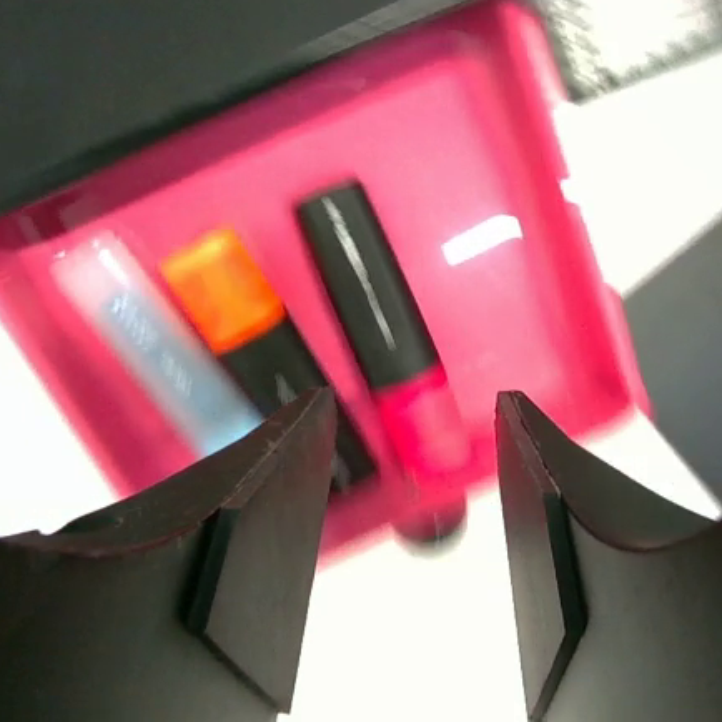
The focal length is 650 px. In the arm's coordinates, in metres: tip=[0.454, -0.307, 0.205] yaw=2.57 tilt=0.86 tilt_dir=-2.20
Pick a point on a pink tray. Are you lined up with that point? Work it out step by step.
Pink tray: pixel (431, 115)
Where the gripper would land if lowered vertically: (408, 373)
Error right in the picture ≈ 0.007 m
Error up in the picture ≈ 0.084 m
Picture right, in the arm's axes = (cos(yaw), sin(yaw)) = (cos(2.57), sin(2.57)) = (-0.841, 0.541)
Picture up, in the arm's axes = (-sin(yaw), cos(yaw)) = (-0.541, -0.841)
Move = error right · picture right + error up · picture up = 0.007 · (-0.841, 0.541) + 0.084 · (-0.541, -0.841) = (-0.051, -0.067) m
Target = tip + move = (0.454, -0.307) + (-0.051, -0.067) = (0.403, -0.374) m
Distance to move = √((-0.051)² + (-0.067)²) = 0.084 m
Lined up (within 0.02 m)? 0.084 ≥ 0.02, so no
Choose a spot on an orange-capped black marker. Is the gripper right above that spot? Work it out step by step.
Orange-capped black marker: pixel (213, 276)
Where the gripper would land if lowered vertically: (408, 373)
Error right in the picture ≈ -0.061 m
Error up in the picture ≈ 0.032 m
Picture right, in the arm's axes = (cos(yaw), sin(yaw)) = (cos(2.57), sin(2.57)) = (-0.841, 0.541)
Picture up, in the arm's axes = (-sin(yaw), cos(yaw)) = (-0.541, -0.841)
Move = error right · picture right + error up · picture up = -0.061 · (-0.841, 0.541) + 0.032 · (-0.541, -0.841) = (0.034, -0.060) m
Target = tip + move = (0.454, -0.307) + (0.034, -0.060) = (0.488, -0.367) m
Distance to move = √(0.034² + (-0.060)²) = 0.069 m
Lined up (within 0.02 m)? 0.069 ≥ 0.02, so no
